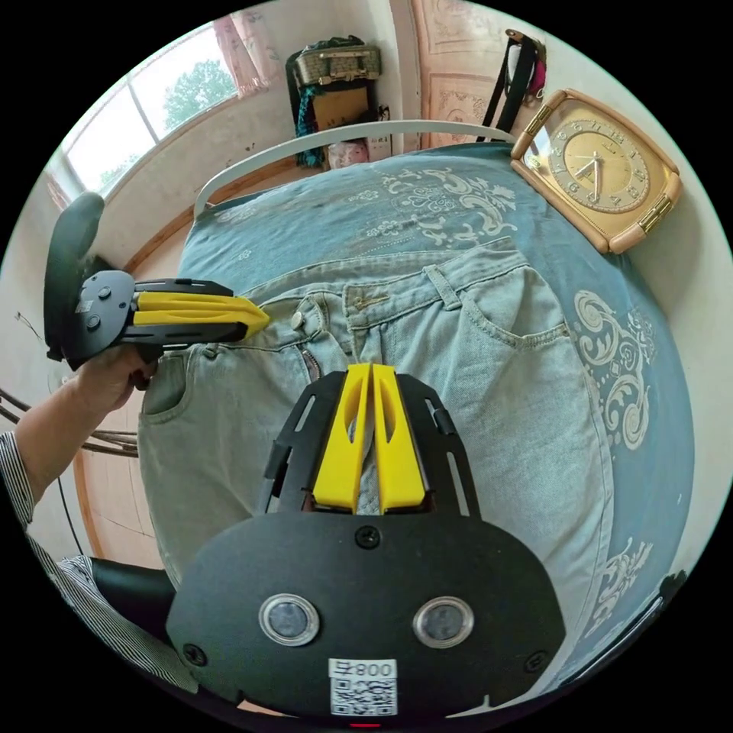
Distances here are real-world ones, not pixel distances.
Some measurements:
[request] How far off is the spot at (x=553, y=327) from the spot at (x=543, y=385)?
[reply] 7.8 centimetres
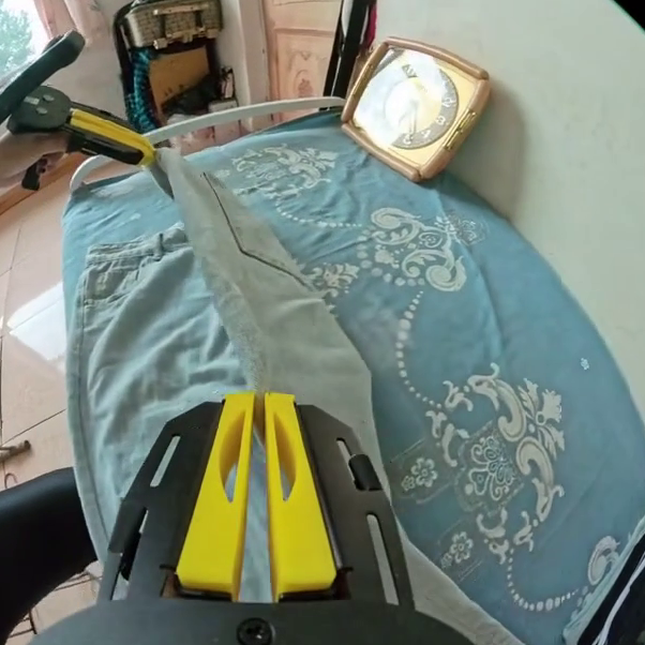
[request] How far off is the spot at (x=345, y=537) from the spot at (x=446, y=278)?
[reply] 59.5 centimetres
